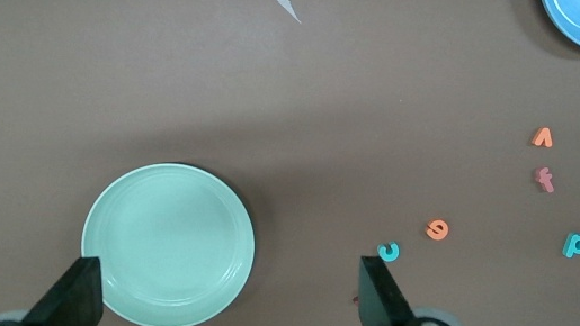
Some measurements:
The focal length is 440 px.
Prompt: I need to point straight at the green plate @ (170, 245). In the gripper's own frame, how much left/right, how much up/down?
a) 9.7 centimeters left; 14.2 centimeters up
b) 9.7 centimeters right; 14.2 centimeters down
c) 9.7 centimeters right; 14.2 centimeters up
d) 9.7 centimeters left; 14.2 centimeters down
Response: d) 9.7 centimeters left; 14.2 centimeters down

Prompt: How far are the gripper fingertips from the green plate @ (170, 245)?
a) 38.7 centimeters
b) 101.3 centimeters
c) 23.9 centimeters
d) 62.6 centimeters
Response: a) 38.7 centimeters

